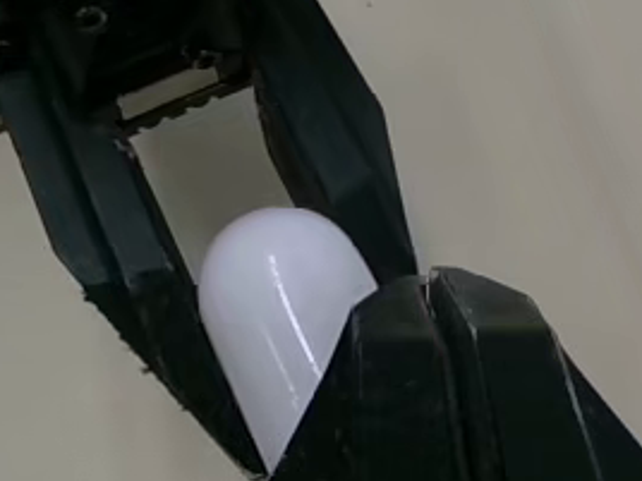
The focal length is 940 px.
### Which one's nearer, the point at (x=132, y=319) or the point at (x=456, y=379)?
The point at (x=456, y=379)

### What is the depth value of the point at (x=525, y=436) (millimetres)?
66 millimeters

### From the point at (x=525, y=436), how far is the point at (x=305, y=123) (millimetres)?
84 millimeters

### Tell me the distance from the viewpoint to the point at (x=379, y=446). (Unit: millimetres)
66 millimeters

